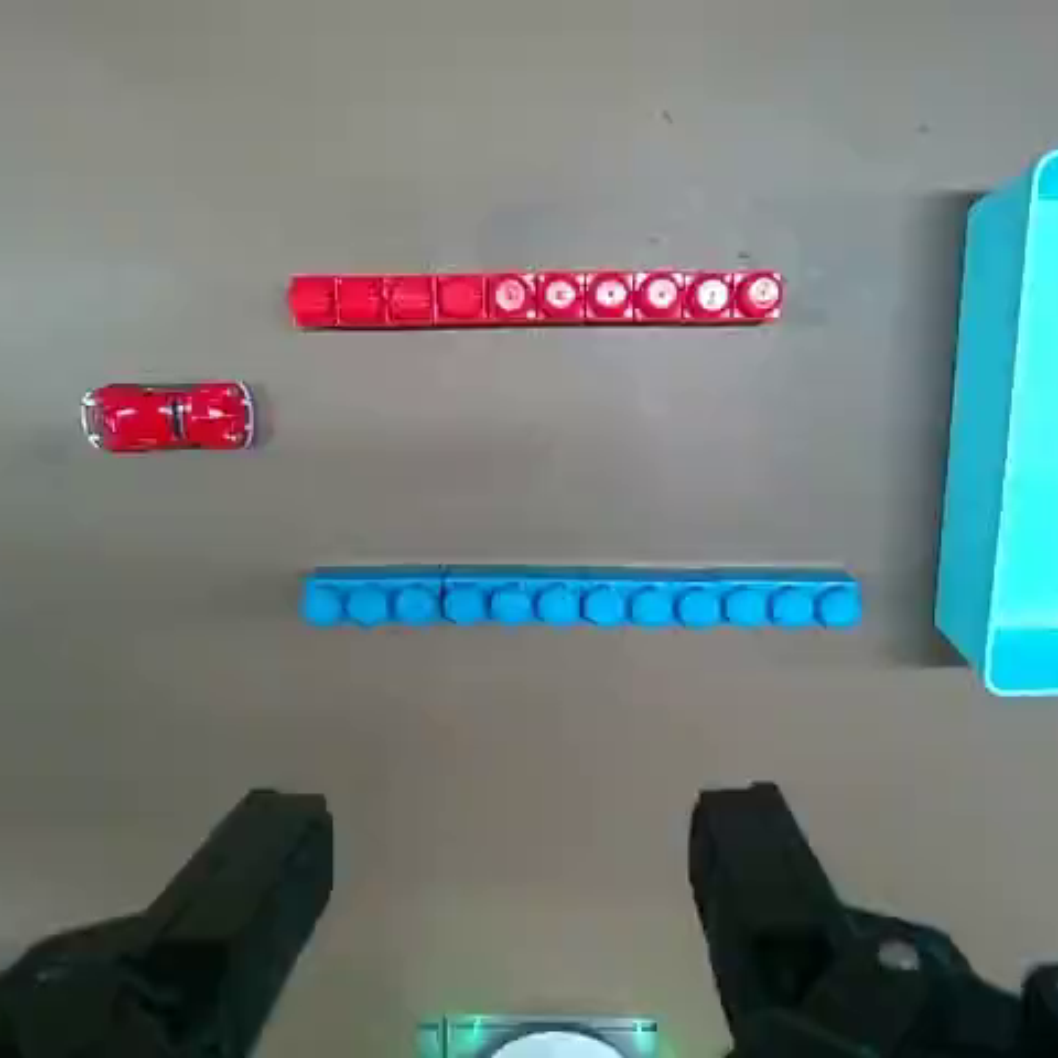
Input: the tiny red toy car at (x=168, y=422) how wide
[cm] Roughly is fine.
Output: 4 cm
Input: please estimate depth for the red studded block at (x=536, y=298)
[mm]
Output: I'd estimate 528 mm.
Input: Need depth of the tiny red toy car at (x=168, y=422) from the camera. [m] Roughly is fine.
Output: 0.56 m, roughly.
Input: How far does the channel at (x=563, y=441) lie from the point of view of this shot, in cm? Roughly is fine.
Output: Somewhere near 60 cm.
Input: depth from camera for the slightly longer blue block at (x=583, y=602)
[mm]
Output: About 571 mm.
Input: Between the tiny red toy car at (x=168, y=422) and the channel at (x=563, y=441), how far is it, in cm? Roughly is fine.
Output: ~26 cm
